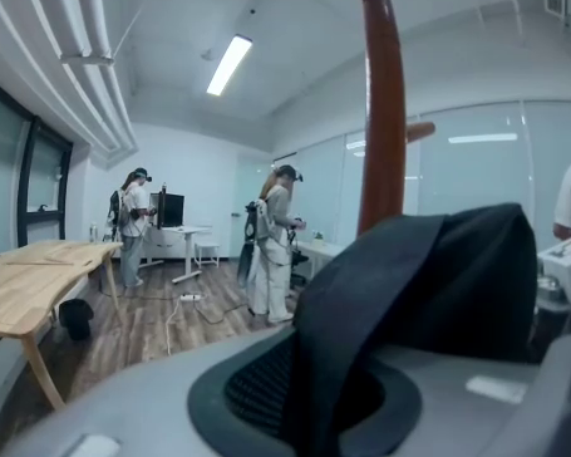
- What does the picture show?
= A wide-angle view of a room where two people wearing headgear and backpacks stand near desks, with a large black fabric-like object close to the camera.
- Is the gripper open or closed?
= I can't tell, as no gripper jaws are clearly visible.
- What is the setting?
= An indoor office or lab room
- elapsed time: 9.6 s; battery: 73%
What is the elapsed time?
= 9.6 s
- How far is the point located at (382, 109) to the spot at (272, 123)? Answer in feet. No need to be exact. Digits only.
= 16
